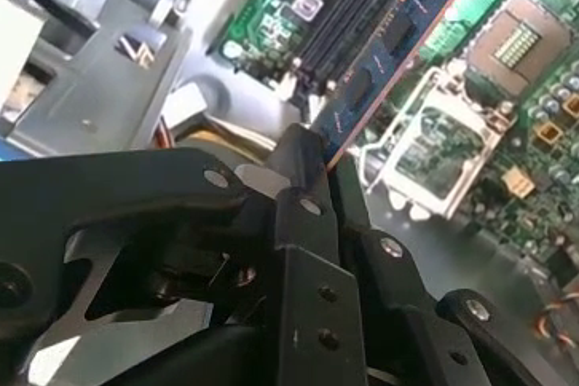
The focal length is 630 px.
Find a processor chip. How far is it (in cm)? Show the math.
Location: (523, 39)
Endpoints: (489, 79), (547, 11)
Size in pixels = sqrt((547 - 489)^2 + (79 - 11)^2) = 89 px
Physical size ≈ 4.0 cm
Depth = focal length * physical size / size in pixels = 630 * 4.0 / 89 = 28.3 cm
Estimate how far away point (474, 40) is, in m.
0.30
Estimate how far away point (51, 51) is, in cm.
21.3
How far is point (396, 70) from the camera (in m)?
0.14
